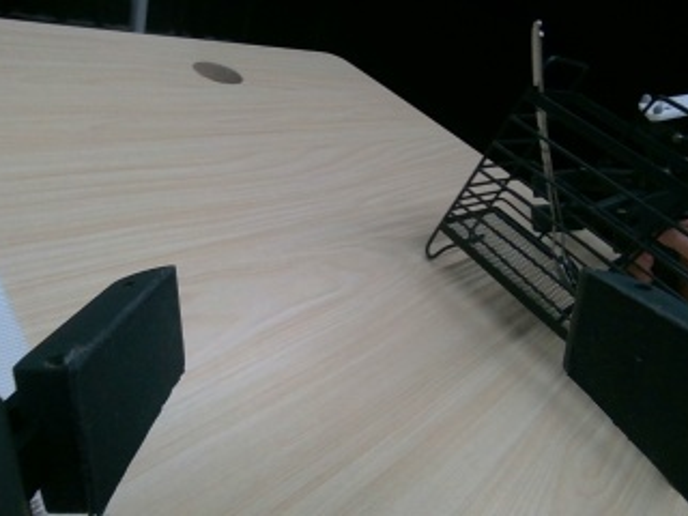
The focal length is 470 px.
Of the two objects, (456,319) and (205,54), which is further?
(205,54)

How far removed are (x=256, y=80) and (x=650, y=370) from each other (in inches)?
18.59

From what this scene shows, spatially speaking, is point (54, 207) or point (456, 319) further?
point (456, 319)

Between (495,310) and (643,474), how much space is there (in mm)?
119

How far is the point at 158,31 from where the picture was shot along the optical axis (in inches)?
84.64

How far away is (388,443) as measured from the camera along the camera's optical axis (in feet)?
0.682

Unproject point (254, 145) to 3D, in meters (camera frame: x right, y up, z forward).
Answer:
(-0.072, 0.091, 0.373)

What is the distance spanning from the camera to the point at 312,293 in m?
0.265

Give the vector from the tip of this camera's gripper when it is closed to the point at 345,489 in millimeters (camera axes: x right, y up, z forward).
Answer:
(-7, -86, 72)

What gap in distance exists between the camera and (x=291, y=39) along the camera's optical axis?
1.556 meters

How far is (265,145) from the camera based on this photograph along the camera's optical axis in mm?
381

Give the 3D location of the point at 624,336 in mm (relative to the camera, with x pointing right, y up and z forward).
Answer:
(49, -14, 82)

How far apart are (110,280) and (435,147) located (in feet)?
1.294

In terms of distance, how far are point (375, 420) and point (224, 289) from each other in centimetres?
10.0

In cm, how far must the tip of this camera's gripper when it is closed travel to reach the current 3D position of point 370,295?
17.1

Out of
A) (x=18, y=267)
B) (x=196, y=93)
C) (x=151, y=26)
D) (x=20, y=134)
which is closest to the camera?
(x=18, y=267)

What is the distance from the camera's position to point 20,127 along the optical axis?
28.2 centimetres

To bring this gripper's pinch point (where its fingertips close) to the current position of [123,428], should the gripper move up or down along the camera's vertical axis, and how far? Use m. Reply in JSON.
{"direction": "down", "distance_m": 0.020}

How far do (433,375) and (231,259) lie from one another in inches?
5.04

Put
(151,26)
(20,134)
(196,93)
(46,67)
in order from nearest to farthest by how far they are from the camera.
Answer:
(20,134) → (46,67) → (196,93) → (151,26)

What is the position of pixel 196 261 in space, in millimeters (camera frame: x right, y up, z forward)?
(-80, -2, 250)

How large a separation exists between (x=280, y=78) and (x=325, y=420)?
415 mm

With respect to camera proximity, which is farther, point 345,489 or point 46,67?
point 46,67

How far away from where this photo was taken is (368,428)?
21.0 centimetres

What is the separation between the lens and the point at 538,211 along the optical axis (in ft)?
1.213

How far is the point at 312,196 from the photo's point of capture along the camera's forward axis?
0.344 m

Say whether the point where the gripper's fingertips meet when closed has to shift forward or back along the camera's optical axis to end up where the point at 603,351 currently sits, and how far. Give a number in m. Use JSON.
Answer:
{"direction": "back", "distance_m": 0.025}
